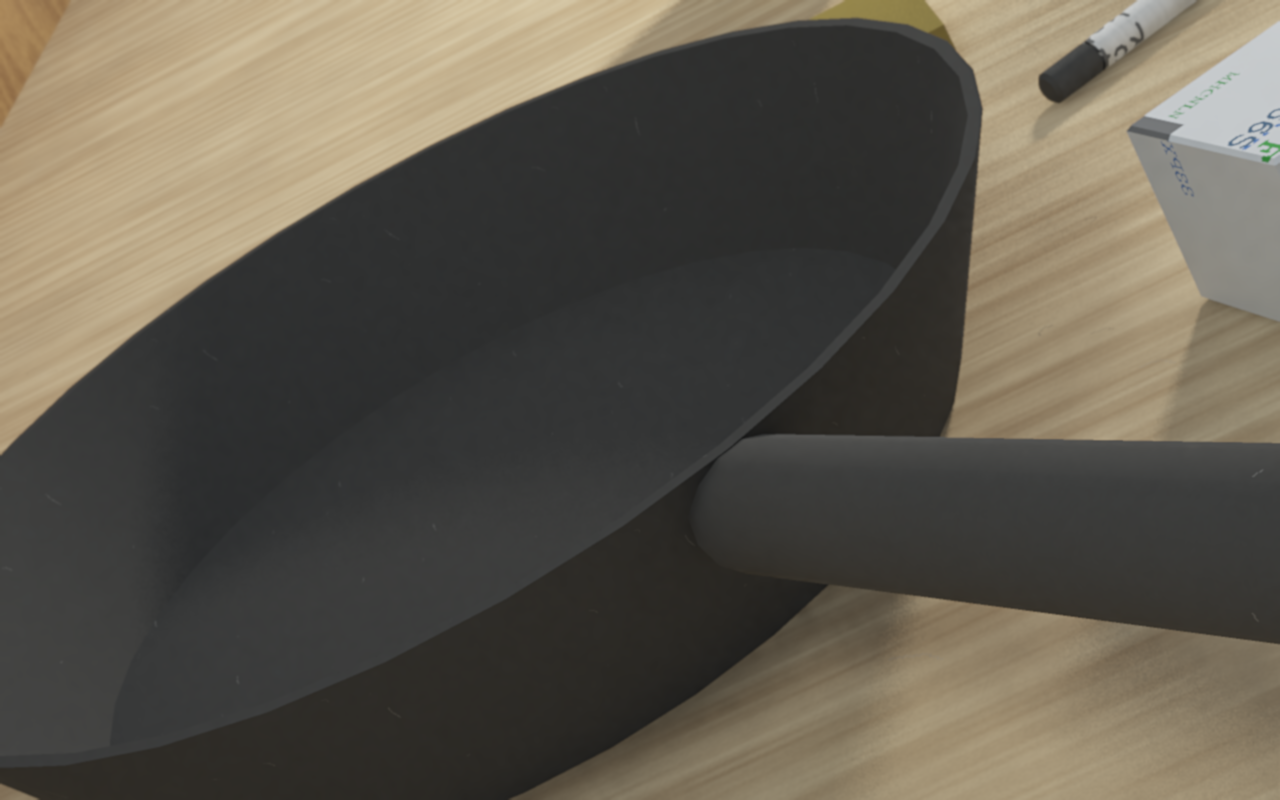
The distance from the camera to the pan at column 541, row 414 is 55 centimeters.
The distance from the camera to the spot at column 493, row 497 is 53 centimeters.
The distance from the camera to the spot at column 219, row 671 is 52 centimeters.
The distance from the camera to the spot at column 645, row 483 is 50 centimeters.
The distance from the camera to the spot at column 533, row 188 is 60 centimeters.
The distance from the camera to the spot at column 697, row 214 is 58 centimeters.
